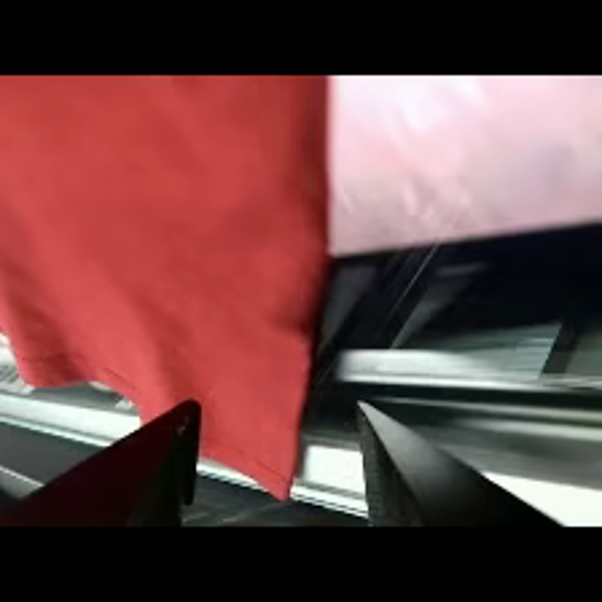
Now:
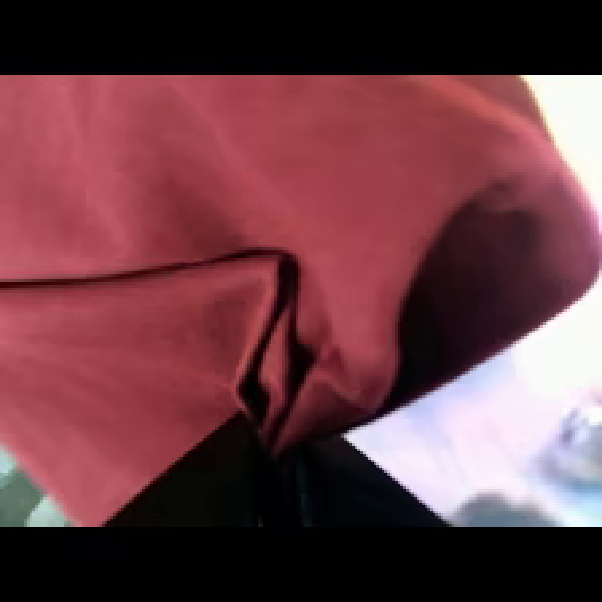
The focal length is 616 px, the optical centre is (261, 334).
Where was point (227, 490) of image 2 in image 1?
on the gripper
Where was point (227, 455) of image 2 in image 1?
on the gripper
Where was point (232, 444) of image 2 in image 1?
on the gripper
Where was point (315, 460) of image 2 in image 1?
on the gripper
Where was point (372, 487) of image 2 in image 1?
on the gripper
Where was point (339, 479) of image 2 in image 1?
on the gripper
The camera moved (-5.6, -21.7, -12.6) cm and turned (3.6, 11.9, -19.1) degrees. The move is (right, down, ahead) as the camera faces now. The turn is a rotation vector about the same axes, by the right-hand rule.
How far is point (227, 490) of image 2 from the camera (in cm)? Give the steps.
In image 1: it moves with the camera, so can't triangulate
Depth: about 11.3 cm
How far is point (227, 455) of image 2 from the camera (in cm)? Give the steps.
In image 1: it moves with the camera, so can't triangulate
Depth: about 12.6 cm
